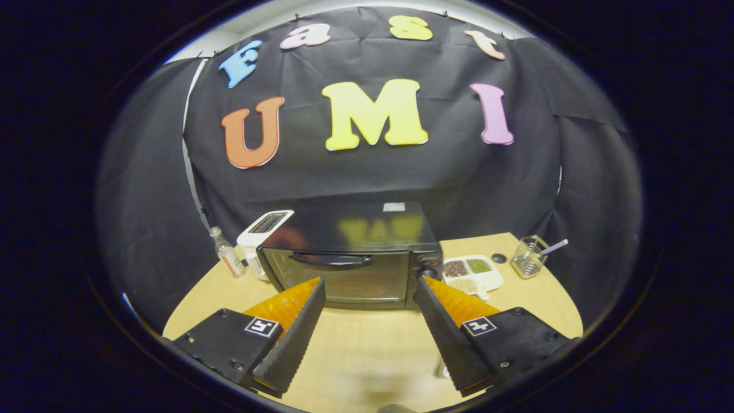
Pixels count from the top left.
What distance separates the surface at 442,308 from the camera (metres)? 0.091m
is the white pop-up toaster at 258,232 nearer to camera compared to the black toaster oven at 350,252 no
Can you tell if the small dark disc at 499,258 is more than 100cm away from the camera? no
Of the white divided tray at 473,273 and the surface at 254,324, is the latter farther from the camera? no
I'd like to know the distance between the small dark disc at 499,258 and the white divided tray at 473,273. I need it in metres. 0.133m
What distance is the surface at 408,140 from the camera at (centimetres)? 59.0cm
